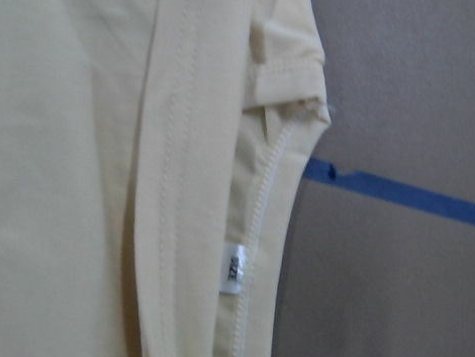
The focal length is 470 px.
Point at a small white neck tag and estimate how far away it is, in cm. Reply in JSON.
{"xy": [234, 253], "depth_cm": 19.2}
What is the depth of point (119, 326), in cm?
18.2
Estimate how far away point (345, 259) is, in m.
0.20
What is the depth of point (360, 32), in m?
0.22
